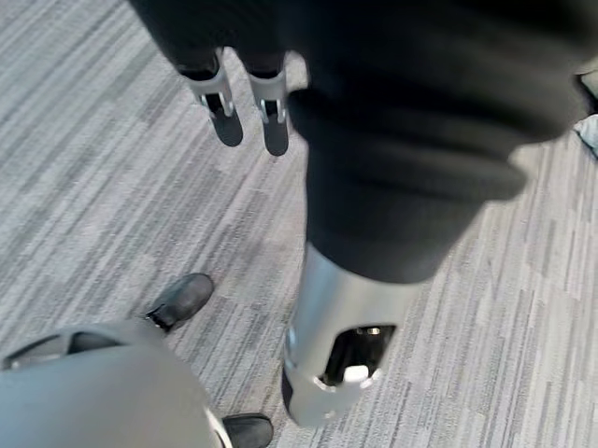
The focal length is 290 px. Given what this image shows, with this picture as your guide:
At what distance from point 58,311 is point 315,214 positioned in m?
0.618

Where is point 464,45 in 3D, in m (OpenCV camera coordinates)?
(0.034, -0.041, 0.062)

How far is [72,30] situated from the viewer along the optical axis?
662mm

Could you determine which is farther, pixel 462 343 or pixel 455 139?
pixel 462 343

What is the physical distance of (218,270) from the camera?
620 millimetres

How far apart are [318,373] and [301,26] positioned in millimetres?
174

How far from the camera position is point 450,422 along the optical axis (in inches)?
27.85

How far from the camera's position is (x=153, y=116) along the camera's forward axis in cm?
66.2

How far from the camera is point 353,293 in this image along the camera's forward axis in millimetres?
133

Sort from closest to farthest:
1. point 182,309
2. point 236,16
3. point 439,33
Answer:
1. point 439,33
2. point 236,16
3. point 182,309

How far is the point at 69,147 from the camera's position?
605mm

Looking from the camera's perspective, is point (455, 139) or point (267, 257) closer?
point (455, 139)

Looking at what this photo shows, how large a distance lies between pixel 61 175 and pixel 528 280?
1.195 metres

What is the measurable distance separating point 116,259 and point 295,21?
2.074 feet

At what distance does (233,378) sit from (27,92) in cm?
73.2

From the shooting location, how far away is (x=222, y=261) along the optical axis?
0.625 meters

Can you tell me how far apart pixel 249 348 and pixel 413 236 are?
0.546 meters

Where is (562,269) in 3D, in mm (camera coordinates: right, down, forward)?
(775, 86, 885)

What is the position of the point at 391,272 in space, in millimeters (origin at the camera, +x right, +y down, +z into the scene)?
(40, 15, 135)

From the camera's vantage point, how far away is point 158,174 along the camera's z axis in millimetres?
636

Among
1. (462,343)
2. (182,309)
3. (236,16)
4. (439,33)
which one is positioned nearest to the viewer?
(439,33)

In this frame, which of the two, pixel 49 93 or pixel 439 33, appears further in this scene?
pixel 49 93

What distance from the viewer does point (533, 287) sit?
85.2cm
